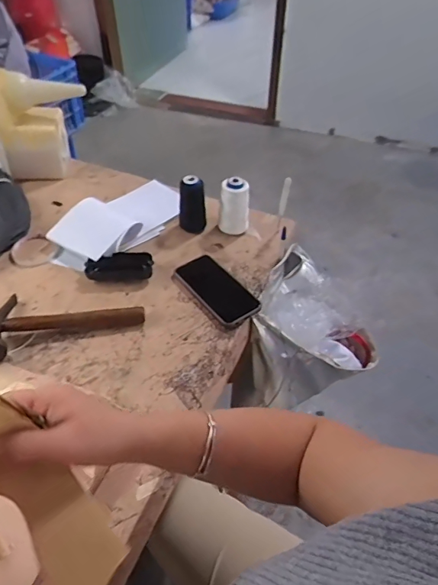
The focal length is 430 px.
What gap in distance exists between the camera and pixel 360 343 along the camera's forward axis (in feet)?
2.77

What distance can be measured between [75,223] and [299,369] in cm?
48.7

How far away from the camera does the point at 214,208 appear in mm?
844

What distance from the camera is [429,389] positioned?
1449 millimetres

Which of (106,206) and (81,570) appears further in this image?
(106,206)

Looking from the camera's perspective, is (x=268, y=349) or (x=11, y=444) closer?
(x=11, y=444)

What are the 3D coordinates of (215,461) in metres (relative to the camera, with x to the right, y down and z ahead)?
(-0.003, 0.162, 0.415)

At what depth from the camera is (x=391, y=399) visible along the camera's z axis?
147.9cm

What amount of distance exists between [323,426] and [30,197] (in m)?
0.73

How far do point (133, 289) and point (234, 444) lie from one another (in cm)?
37.3

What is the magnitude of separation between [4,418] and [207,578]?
0.41 m

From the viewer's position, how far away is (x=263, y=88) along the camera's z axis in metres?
2.68

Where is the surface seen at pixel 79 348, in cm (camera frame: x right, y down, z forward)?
(-20.4, 8.2, 63.7)

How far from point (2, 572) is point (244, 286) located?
488mm

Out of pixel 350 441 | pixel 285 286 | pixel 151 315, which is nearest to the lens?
pixel 350 441

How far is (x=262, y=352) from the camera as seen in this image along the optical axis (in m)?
0.74

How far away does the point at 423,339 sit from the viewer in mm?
1434

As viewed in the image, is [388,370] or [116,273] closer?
[116,273]

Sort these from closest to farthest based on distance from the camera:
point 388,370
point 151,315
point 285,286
point 151,315 < point 285,286 < point 388,370

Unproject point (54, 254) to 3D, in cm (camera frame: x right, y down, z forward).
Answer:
(-29.0, -6.7, 76.5)

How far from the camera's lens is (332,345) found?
0.78 meters

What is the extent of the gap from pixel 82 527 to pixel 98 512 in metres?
0.01

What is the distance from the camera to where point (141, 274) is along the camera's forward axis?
729 millimetres
